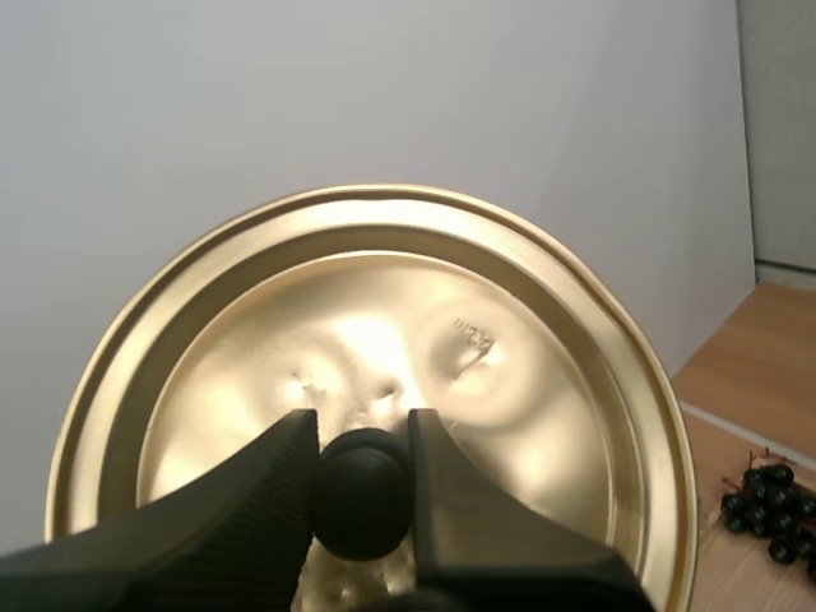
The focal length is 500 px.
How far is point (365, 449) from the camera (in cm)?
11.9
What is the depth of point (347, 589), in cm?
12.7
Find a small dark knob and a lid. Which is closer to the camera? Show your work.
Small dark knob: at (364, 483), depth ≈ 11.5 cm
Lid: at (372, 302), depth ≈ 15.0 cm
Compare the depths: 11.5 < 15.0
Answer: small dark knob
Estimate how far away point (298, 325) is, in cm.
14.9
